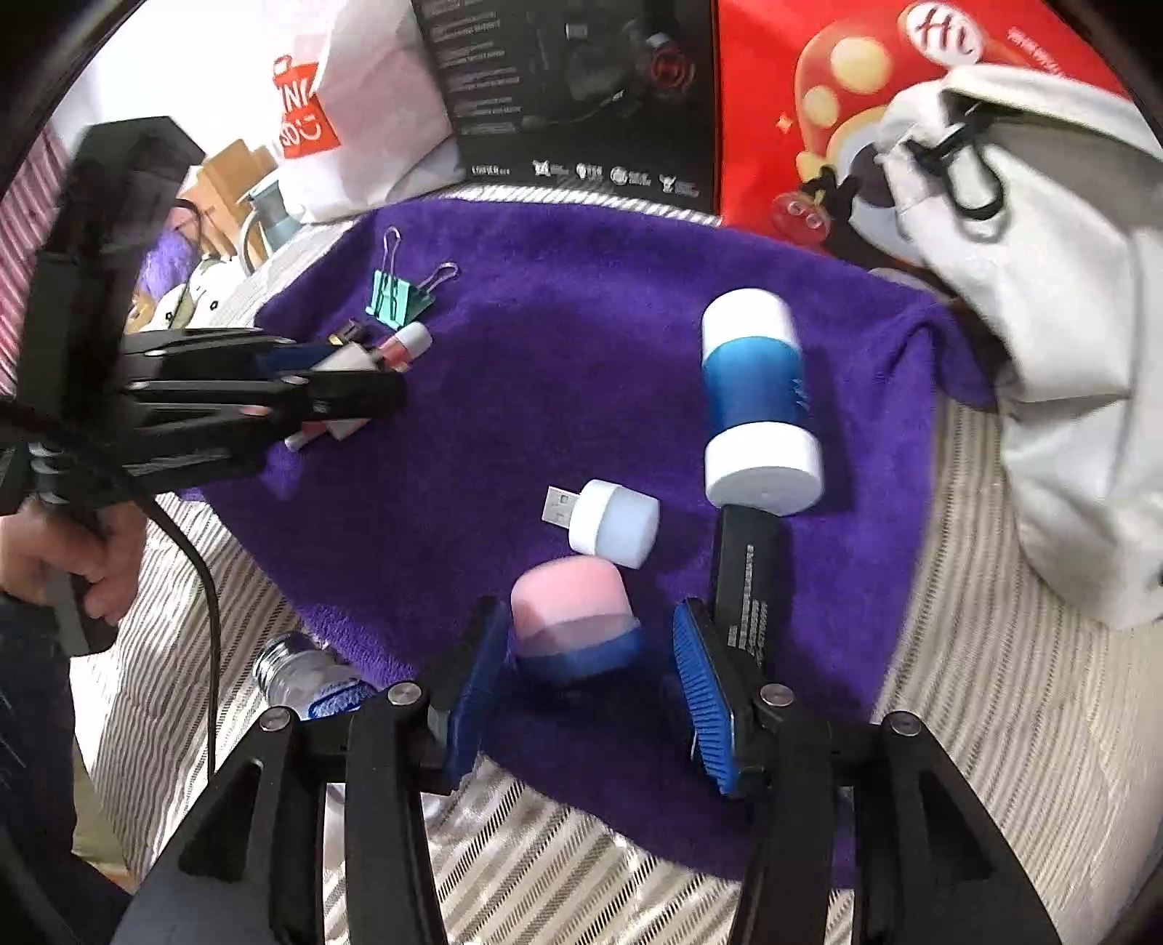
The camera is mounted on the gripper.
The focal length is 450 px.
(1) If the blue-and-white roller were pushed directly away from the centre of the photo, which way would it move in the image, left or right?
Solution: right
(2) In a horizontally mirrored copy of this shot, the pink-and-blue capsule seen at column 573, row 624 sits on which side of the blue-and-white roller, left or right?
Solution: right
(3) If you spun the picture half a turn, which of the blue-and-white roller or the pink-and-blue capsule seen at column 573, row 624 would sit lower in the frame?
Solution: the blue-and-white roller
